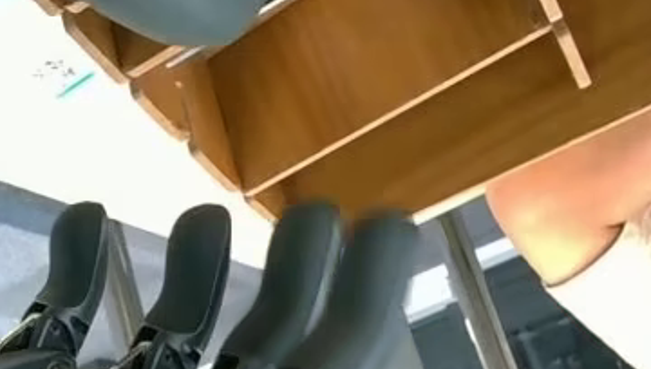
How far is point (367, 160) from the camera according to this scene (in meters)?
0.253

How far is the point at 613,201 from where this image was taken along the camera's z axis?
0.559 metres

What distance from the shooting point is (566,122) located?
231mm

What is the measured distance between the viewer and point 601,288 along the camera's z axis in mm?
574

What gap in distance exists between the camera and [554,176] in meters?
0.560

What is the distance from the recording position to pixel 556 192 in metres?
0.559

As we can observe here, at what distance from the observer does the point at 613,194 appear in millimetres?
557

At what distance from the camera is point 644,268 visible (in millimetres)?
569

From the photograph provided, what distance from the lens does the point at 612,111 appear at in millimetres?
226

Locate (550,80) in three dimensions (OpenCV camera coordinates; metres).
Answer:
(0.064, -0.029, 0.236)
